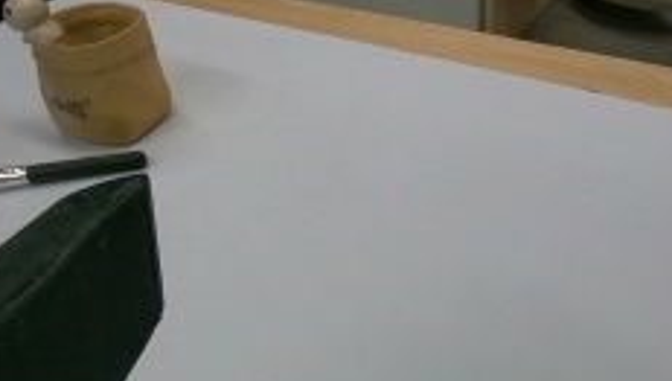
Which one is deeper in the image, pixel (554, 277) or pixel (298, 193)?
pixel (298, 193)
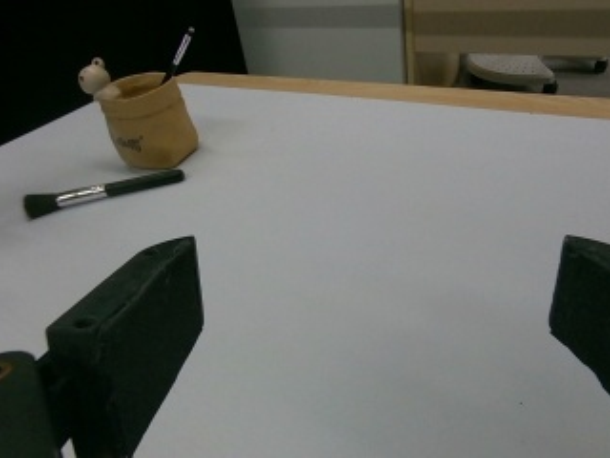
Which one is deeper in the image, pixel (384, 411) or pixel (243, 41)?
pixel (243, 41)
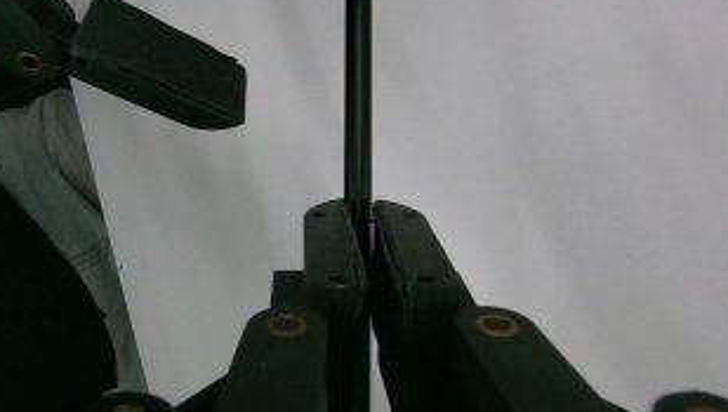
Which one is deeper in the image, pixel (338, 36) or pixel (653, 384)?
pixel (338, 36)
